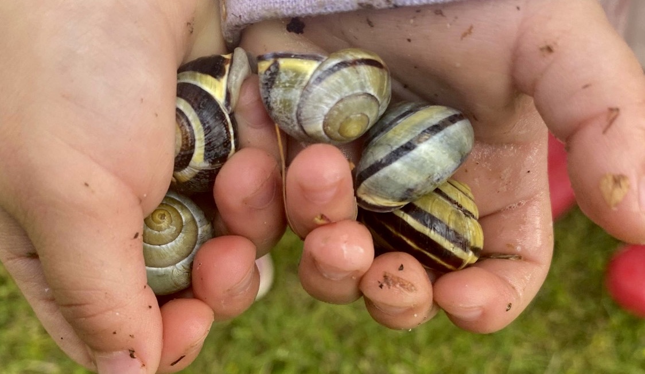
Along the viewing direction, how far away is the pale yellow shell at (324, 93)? Depth: 13.0cm.
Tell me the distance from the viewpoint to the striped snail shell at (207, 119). The depth is 13.6cm.
